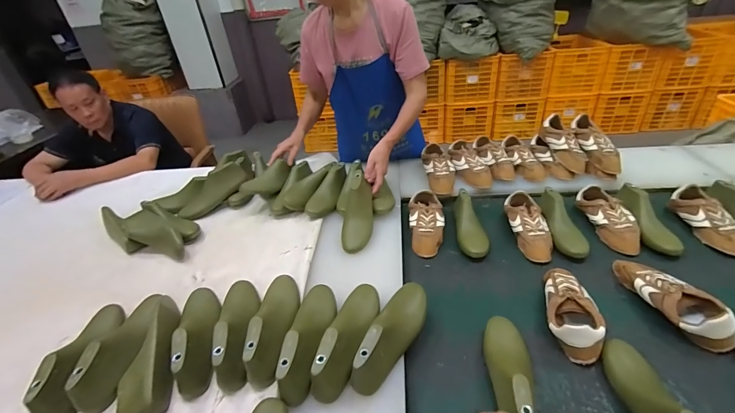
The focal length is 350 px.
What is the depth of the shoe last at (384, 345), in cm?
69.0
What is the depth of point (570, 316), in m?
0.716
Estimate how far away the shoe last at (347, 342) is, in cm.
68.7
